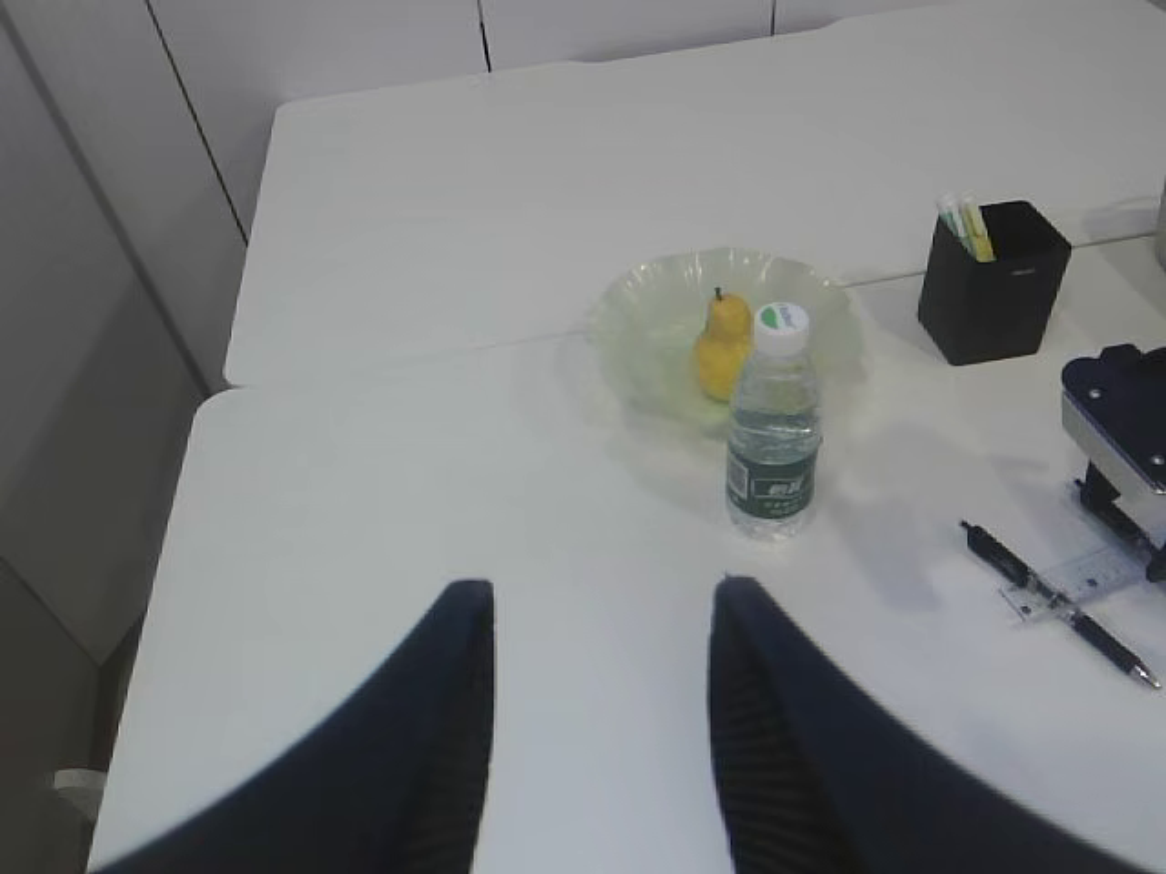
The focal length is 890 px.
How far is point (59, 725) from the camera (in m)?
1.225
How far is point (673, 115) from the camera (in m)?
1.105
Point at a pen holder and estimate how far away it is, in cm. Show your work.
Position in the image: (986, 310)
Edge pixels: (977, 360), (1010, 202)
Size in the image = sqrt((1010 - 977)^2 + (360 - 202)^2) = 161 px
Physical size: about 12.8 cm
Depth = focal length * physical size / size in the image = 890 * 12.8 / 161 = 70.8 cm
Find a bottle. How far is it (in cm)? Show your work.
Position in the image: (775, 437)
Edge pixels: (732, 418), (819, 424)
Size in the image = sqrt((819 - 732)^2 + (424 - 418)^2) = 87 px
Physical size: about 5.3 cm
Depth = focal length * physical size / size in the image = 890 * 5.3 / 87 = 54.2 cm
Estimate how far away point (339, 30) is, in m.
1.182
